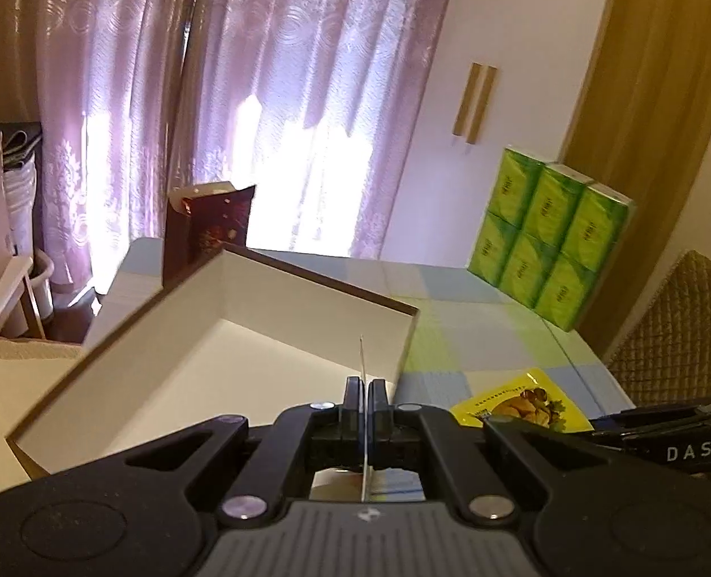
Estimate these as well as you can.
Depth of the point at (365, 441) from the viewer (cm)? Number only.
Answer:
10.1
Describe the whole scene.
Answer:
A black gripper with a thin item between its jaws is in front of a table with a checked cloth. On the table are an open, pale-lined box, a dark red package, a stack of green packs and a yellow packet. Behind it are light purple curtains with bright light coming through and a white cupboard with wooden handles.
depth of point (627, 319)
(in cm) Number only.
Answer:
106.2
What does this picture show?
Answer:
A black robot gripper reaches over a table that holds an open box and several packages.
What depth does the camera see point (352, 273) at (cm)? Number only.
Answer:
73.3
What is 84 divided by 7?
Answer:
12
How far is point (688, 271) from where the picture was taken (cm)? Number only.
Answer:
82.7
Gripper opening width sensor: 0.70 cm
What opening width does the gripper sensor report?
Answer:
0.70 cm
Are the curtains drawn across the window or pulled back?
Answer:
Drawn across
